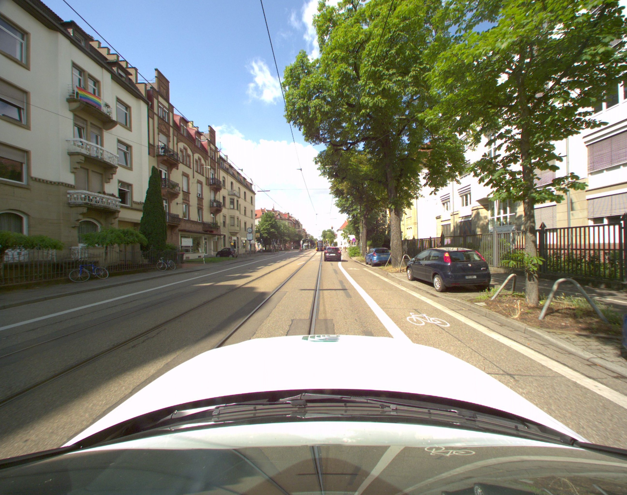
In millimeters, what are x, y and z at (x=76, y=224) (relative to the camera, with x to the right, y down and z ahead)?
(-16387, -1435, 15913)

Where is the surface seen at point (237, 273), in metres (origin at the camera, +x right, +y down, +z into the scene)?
(-4.87, 1.66, 14.14)

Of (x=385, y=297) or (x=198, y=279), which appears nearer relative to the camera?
(x=385, y=297)

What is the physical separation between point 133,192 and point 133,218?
8.24 feet

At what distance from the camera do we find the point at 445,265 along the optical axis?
307 inches

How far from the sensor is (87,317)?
5.48m

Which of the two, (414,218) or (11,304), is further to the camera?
(414,218)

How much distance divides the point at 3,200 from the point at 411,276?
2178 cm

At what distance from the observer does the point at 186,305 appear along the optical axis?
6.36m

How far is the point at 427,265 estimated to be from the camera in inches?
347

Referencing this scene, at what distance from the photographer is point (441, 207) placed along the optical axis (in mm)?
28824

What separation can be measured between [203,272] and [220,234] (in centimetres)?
2294

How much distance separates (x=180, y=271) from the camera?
16212 millimetres

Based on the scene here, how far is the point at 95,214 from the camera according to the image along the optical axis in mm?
17601

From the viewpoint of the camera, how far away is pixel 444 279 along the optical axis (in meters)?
7.80

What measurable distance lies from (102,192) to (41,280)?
387 inches

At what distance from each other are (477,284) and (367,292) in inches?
158

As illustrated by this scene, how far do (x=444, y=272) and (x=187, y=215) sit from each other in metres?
31.2

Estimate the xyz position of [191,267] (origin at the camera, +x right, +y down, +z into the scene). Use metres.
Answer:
(-10.59, 1.79, 19.62)

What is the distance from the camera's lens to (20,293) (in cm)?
825

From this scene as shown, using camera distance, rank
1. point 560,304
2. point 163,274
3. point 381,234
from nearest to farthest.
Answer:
point 560,304 → point 163,274 → point 381,234

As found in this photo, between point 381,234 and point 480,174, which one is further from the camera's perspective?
point 381,234

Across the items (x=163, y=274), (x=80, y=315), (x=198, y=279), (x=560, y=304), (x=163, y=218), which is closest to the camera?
(x=560, y=304)
